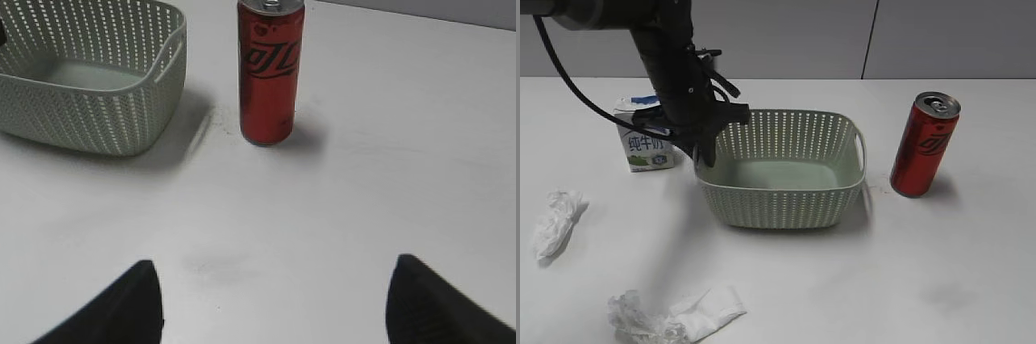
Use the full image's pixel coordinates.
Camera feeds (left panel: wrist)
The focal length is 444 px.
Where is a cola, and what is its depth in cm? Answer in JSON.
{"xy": [270, 72], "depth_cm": 37.8}
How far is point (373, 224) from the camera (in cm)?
38.9
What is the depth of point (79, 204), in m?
0.387
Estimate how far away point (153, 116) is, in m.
0.382
